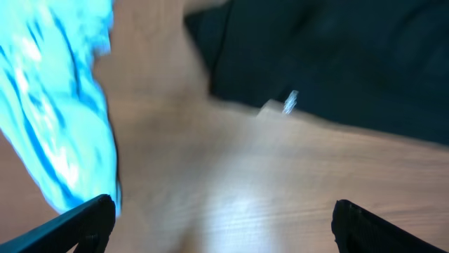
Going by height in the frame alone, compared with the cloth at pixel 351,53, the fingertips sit lower.
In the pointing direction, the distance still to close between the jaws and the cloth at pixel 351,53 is 0.31 m.
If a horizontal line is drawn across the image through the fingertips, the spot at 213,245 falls below it.
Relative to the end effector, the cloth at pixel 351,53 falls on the right.
